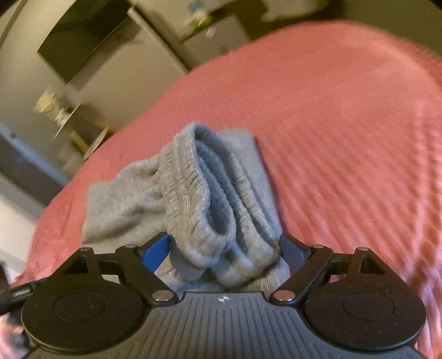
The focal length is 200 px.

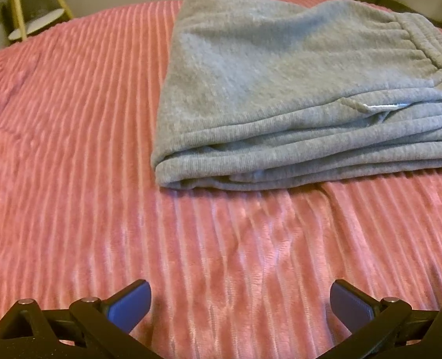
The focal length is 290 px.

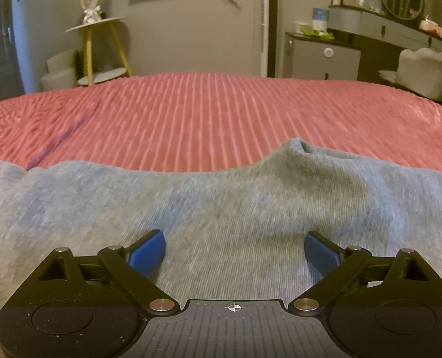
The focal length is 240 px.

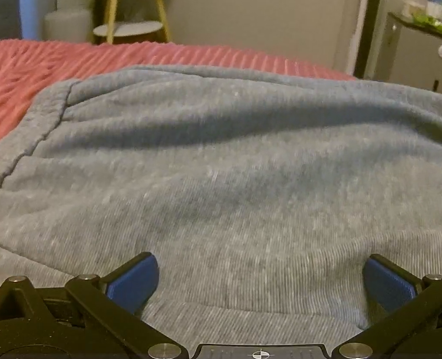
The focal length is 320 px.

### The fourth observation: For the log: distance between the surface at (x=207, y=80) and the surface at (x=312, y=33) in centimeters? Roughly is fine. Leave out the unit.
149

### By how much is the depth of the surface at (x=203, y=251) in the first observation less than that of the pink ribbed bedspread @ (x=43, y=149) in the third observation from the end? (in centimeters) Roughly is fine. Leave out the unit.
13

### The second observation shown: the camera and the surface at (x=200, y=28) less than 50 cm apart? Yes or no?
Yes

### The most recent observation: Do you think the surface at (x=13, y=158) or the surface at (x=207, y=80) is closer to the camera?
surface at (x=13, y=158)

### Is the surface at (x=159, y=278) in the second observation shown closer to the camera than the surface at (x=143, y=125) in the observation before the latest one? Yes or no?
Yes

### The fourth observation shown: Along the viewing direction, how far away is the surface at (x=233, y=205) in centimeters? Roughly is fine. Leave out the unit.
18

